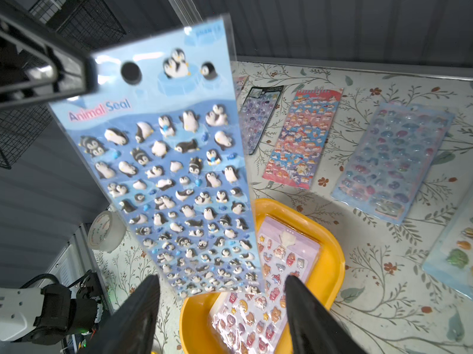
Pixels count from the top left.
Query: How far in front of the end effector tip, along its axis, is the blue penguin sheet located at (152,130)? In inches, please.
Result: 1.4
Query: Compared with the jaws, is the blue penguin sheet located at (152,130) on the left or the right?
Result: left
